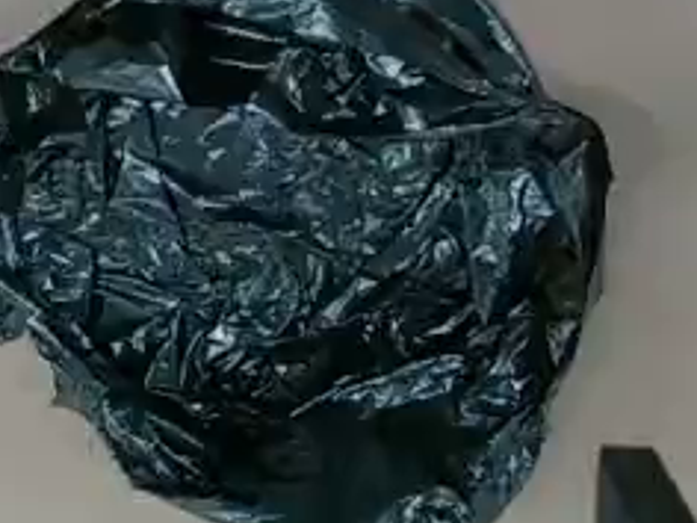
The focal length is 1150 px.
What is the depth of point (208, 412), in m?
0.664
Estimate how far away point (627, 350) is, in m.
0.676
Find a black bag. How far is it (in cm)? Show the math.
Pixel: (279, 196)
Edges: (11, 50), (563, 371)
Apparent span = sqrt((563 - 11)^2 + (371 - 50)^2) = 639 px
Physical span: about 33.9 cm
Distance from the camera = focal length * physical span / apparent span = 1150 * 33.9 / 639 = 61.0 cm
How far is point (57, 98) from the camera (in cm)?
60.9
